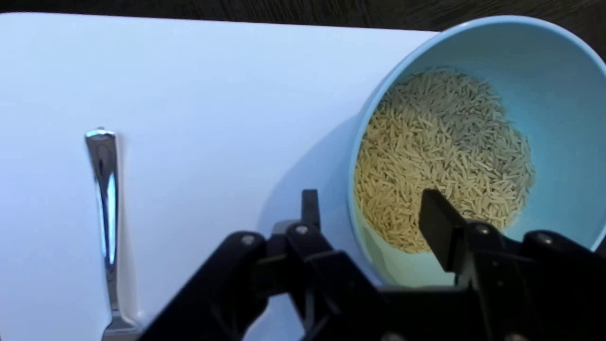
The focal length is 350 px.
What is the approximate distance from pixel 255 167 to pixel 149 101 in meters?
0.075

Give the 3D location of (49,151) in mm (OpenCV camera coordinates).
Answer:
(-148, -12, 201)

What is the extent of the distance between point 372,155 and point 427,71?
6.2cm

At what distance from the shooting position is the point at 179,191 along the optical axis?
218 millimetres

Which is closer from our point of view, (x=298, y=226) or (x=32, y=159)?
(x=298, y=226)

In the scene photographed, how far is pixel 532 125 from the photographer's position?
22.6 centimetres

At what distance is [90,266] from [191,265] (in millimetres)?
60

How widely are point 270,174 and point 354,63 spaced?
93 mm

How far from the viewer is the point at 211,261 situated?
0.348 ft

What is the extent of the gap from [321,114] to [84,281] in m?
0.183

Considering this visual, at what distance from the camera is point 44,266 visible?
0.693 feet

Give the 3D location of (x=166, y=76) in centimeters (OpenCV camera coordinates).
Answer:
(-8.3, -5.7, 20.8)

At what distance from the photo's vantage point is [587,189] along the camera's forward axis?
210 mm

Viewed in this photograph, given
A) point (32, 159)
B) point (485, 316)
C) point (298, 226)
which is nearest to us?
point (485, 316)

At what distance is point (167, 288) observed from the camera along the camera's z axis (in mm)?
226

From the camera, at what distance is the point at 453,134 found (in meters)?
0.233

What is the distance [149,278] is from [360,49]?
0.667 feet

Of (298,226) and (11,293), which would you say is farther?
(11,293)

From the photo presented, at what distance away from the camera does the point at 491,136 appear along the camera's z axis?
237 mm

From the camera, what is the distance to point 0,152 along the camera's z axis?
19.7 cm

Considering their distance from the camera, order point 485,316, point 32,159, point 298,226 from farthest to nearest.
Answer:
point 32,159, point 298,226, point 485,316

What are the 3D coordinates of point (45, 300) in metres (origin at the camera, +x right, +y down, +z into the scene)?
(-0.160, 0.080, 0.215)
